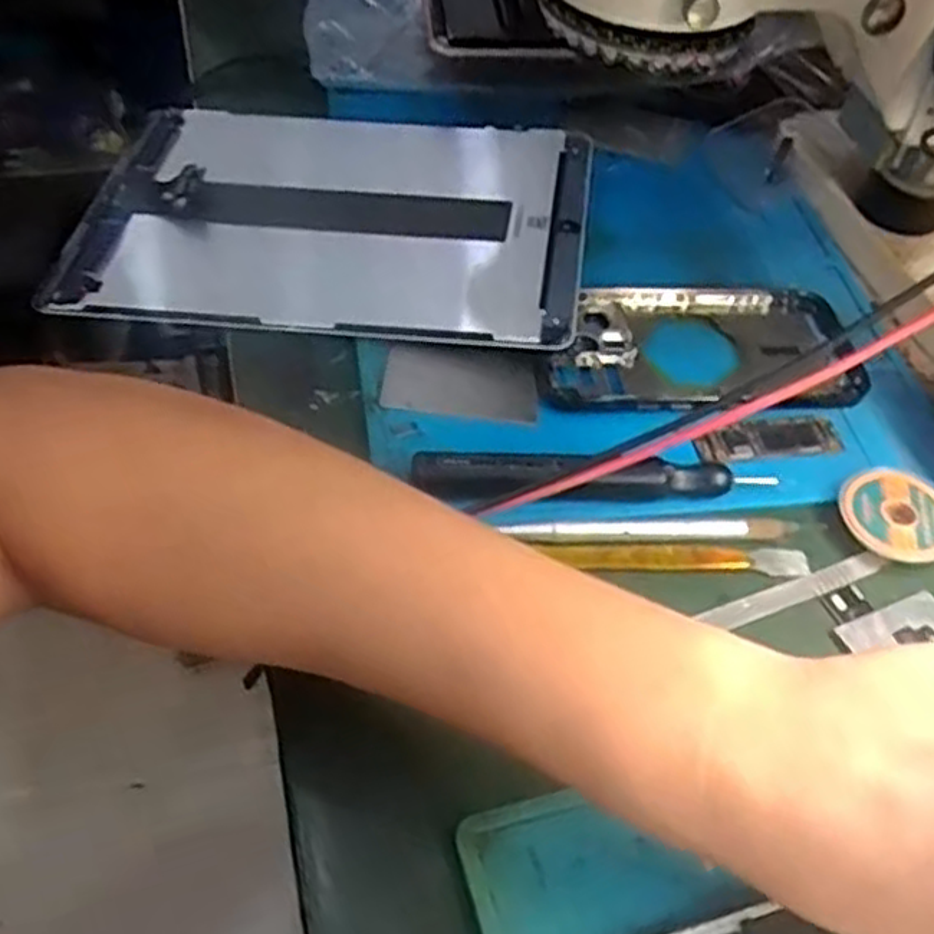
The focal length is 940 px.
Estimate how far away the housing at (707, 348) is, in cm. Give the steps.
Edge pixels: (542, 374), (868, 376)
True size ≈ 14.6 cm
Size in the image = √((868 - 542)² + (376 - 374)²) = 326 px
Depth = focal length · true size / size in the image = 940 · 14.6 / 326 = 42.1 cm
